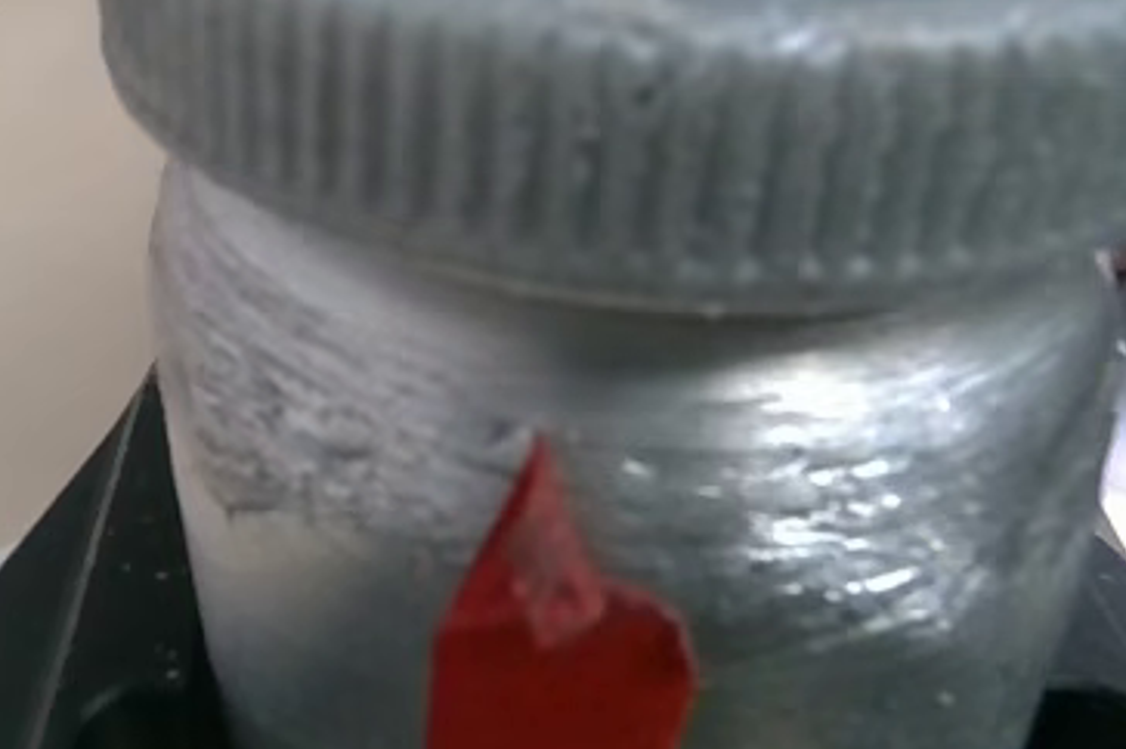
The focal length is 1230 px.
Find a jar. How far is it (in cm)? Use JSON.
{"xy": [604, 109], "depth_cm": 4.8}
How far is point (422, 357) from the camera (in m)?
0.05
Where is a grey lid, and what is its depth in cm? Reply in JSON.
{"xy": [583, 23], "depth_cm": 4.7}
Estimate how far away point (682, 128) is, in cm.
4.8
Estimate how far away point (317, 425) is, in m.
0.06
